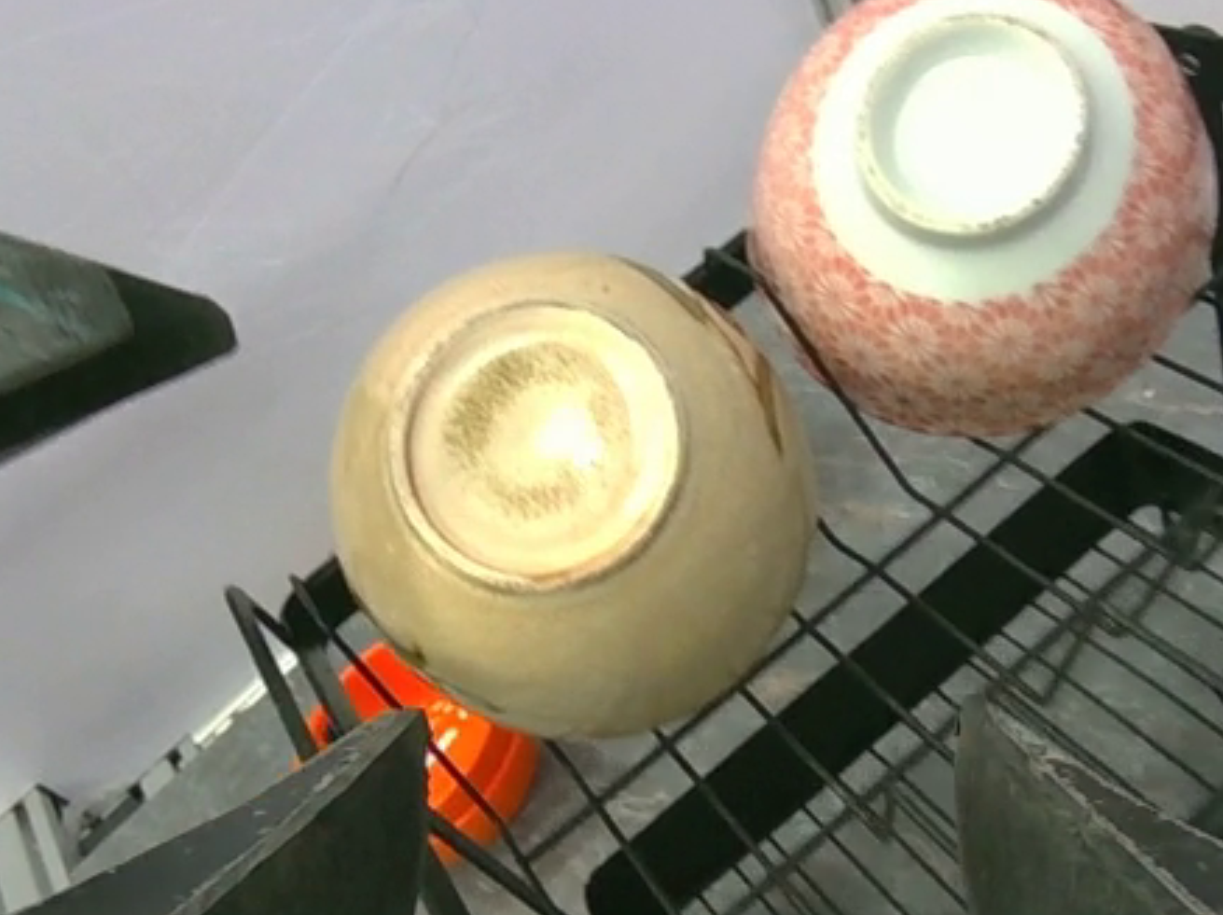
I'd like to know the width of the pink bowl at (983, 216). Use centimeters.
10.1
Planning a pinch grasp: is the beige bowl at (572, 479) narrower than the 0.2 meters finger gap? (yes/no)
Yes.
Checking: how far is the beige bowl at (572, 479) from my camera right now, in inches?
9.5
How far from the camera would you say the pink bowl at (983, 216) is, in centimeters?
25.6
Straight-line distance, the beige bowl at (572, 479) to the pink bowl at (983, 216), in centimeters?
10.4
